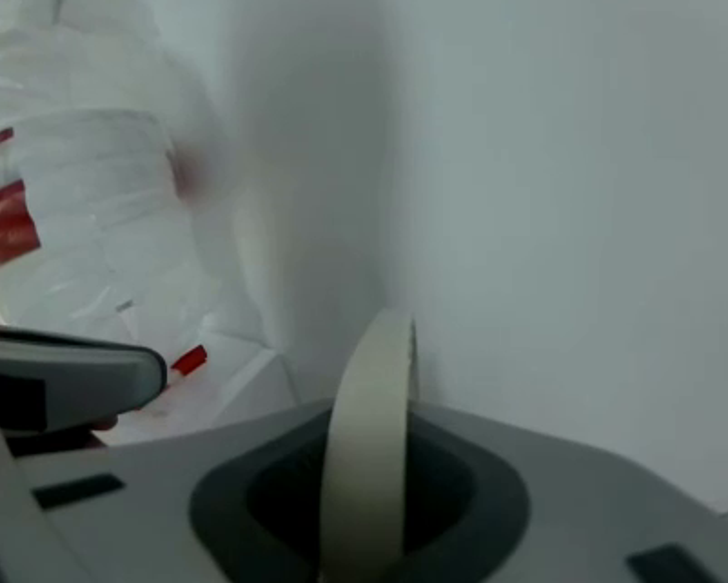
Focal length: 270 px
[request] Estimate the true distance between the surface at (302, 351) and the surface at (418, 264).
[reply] It's about 20.3 cm.
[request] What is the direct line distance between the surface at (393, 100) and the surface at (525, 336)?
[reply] roughly 26.6 cm
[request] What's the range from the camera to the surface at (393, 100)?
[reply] The camera is 20.2 cm from the surface at (393, 100).
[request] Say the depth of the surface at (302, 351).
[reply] That's 36.7 cm.
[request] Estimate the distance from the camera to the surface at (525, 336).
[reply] It's 26.7 cm away.
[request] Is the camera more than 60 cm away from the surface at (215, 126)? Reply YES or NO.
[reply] NO
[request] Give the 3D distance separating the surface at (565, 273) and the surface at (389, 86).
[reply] I get 23.5 cm.
